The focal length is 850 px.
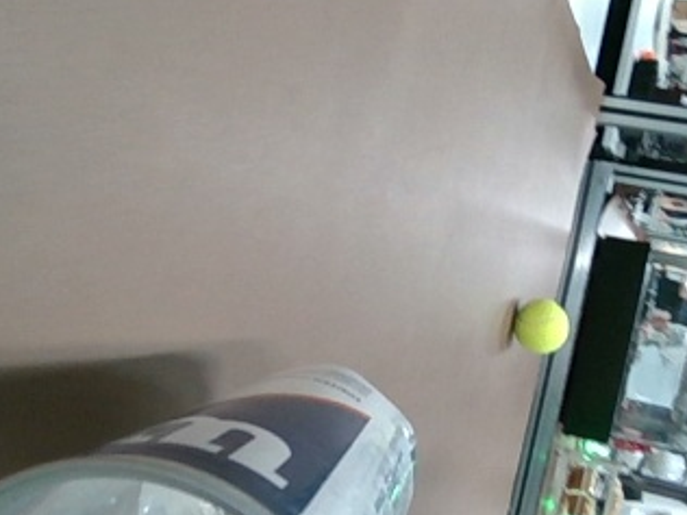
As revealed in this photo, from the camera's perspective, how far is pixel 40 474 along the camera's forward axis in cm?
13.4

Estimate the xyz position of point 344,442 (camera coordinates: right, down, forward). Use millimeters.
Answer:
(0, 40, 179)

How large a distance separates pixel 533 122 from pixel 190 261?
65.8 cm

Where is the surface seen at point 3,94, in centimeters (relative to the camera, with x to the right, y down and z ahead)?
(-8.0, -3.8, 21.0)

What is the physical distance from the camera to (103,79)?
24.3 centimetres

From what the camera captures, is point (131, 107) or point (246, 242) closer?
point (131, 107)

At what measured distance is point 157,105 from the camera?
0.883 feet

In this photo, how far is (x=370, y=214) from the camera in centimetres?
46.8

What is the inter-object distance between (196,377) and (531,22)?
0.571 metres

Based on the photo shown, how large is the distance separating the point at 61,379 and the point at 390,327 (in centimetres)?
31.7

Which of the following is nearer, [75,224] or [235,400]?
[235,400]

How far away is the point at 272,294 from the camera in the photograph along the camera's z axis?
14.60 inches

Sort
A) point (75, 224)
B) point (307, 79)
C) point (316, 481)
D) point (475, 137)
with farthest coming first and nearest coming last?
point (475, 137)
point (307, 79)
point (75, 224)
point (316, 481)

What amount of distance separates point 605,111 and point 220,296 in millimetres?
1227

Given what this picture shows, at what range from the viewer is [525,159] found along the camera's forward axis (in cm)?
88.0

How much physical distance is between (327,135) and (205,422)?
24.9cm

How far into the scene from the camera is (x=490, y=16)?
635 millimetres

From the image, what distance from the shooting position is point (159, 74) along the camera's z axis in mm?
267

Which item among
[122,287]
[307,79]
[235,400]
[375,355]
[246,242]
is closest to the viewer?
[235,400]

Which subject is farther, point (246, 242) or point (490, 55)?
point (490, 55)

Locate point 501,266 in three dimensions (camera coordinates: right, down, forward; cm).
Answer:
(16.6, 1.0, 87.8)

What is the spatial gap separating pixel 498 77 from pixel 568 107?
44.8 cm

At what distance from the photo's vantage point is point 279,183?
357 mm
